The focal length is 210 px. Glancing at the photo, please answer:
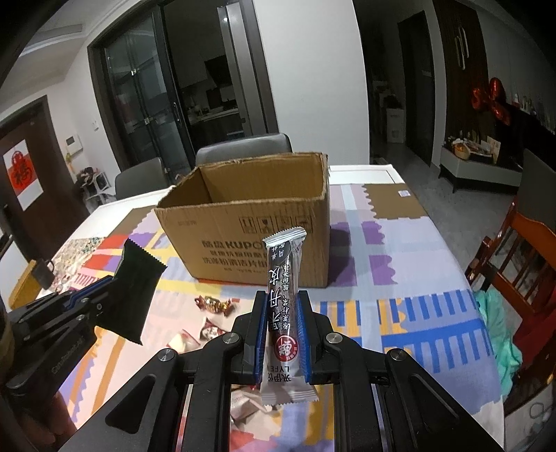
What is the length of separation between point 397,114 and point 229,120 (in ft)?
8.684

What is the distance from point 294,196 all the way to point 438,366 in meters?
0.342

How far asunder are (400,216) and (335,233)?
15.1cm

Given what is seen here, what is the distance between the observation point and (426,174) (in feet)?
6.510

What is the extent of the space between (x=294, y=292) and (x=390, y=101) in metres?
3.763

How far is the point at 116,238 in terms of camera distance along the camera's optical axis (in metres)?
0.541

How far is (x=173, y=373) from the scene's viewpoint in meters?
0.054

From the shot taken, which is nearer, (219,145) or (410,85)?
(219,145)

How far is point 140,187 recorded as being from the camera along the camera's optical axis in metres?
0.858

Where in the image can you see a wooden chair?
(514, 264)

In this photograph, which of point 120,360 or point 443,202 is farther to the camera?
point 443,202

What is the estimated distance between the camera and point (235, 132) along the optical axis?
312.9cm

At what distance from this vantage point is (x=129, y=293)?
6.06 inches

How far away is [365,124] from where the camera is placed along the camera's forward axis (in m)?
1.146

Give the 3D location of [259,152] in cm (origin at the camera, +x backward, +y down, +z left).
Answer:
(-68.5, -29.5, 7.5)

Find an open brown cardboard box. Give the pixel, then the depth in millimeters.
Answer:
(250, 226), 239 millimeters

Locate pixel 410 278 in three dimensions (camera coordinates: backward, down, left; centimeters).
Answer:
(-28.1, 5.9, -19.7)

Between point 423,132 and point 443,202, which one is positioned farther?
point 423,132

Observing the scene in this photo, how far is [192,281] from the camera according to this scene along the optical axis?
0.351 meters
